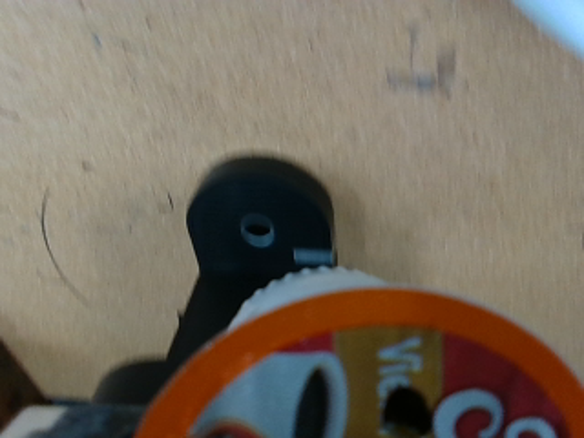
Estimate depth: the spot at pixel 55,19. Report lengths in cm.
~39.1 centimetres.
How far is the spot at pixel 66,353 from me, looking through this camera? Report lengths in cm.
~67.2 centimetres.
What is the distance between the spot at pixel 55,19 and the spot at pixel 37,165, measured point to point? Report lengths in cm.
~14.1 centimetres.
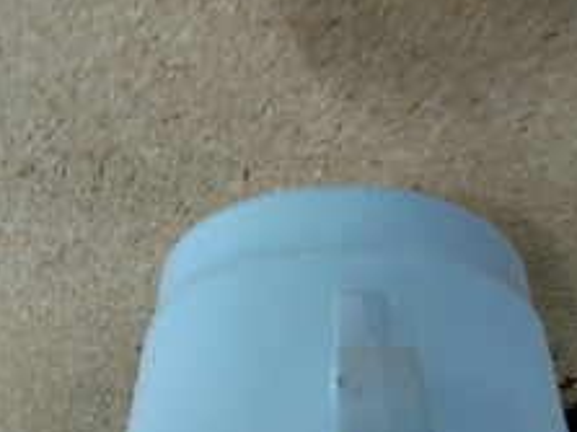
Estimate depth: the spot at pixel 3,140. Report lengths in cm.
~24.1 centimetres.
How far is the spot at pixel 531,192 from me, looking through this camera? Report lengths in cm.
~26.3 centimetres.
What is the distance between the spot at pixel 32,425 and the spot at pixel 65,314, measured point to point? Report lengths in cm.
~9.3 centimetres.
